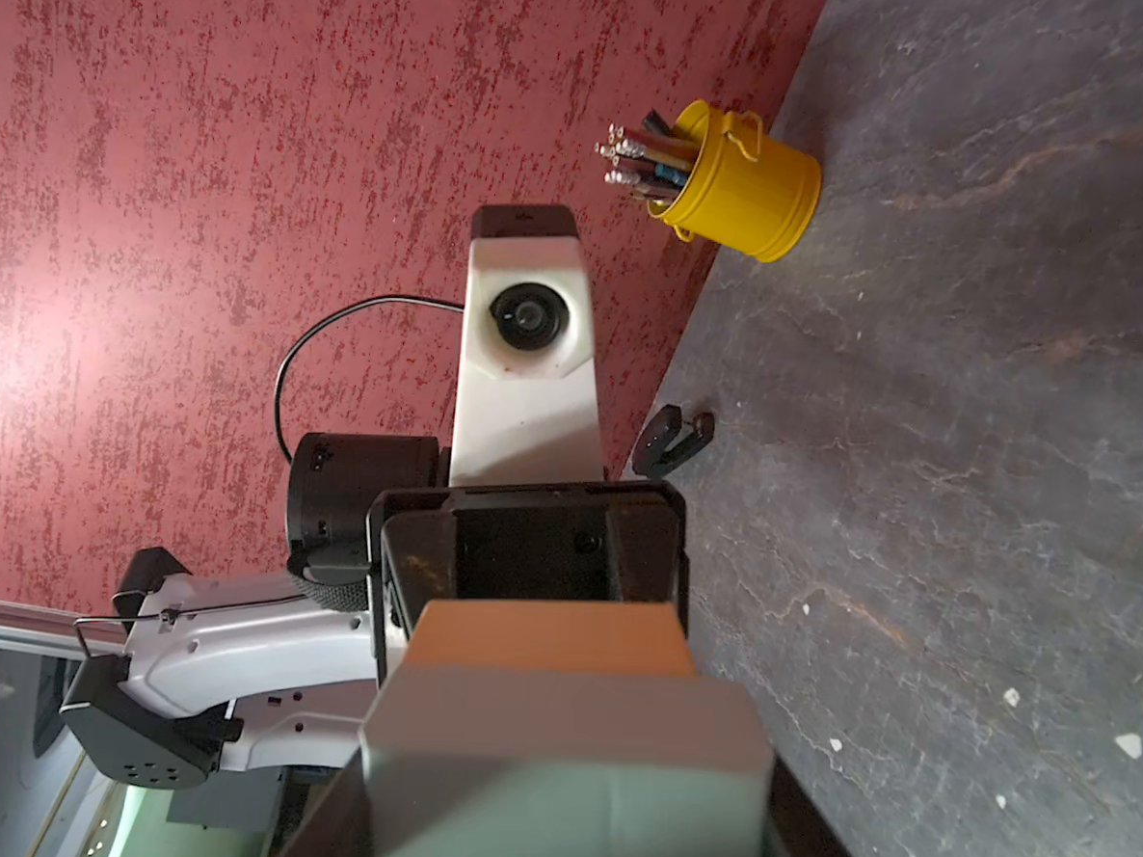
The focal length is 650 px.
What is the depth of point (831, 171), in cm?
53.7
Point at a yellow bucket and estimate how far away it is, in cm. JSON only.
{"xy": [744, 203], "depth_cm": 53.1}
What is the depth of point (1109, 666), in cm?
27.3
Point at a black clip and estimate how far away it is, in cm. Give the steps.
Position in the image: (660, 453)
Opposite edges: (632, 466), (704, 411)
Span in pixels = √((704 − 632)² + (466 − 411)²) = 91 px
Physical span ≈ 8.6 cm
Distance = focal length × physical span / span in pixels = 650 × 8.6 / 91 = 61.4 cm
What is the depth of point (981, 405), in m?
0.357
